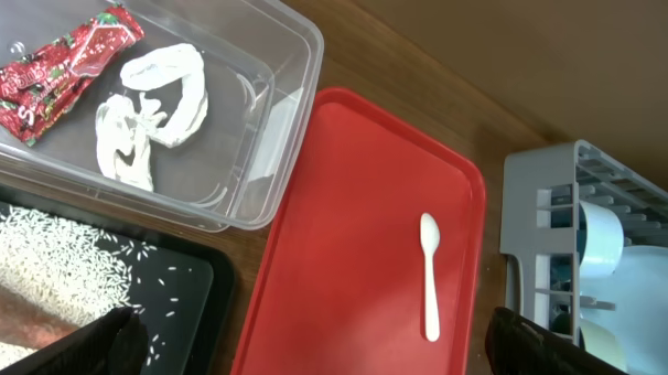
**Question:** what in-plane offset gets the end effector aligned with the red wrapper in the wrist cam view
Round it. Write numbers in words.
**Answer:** left twenty-two centimetres / up three centimetres

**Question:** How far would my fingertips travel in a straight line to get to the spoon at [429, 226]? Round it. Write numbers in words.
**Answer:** thirty-nine centimetres

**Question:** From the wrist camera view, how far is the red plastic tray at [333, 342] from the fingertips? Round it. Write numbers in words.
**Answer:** thirty-one centimetres

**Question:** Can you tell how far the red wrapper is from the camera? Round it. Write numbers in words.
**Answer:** twenty-seven centimetres

